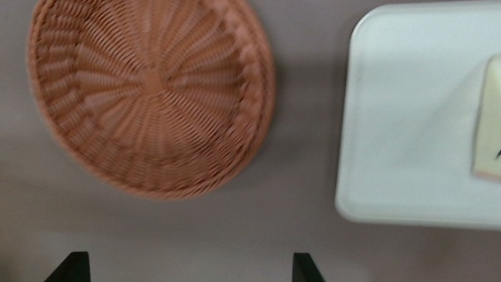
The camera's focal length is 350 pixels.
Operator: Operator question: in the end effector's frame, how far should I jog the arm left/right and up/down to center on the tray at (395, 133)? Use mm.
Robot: Right by 226 millimetres, then up by 26 millimetres.
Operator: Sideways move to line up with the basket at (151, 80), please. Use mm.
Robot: Left by 72 millimetres.
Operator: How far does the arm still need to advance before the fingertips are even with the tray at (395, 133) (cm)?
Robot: 25.9 centimetres.
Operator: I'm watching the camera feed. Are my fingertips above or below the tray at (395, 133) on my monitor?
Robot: Below.
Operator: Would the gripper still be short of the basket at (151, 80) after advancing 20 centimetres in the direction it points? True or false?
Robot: True.
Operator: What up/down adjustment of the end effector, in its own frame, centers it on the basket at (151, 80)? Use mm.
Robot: Up by 89 millimetres.
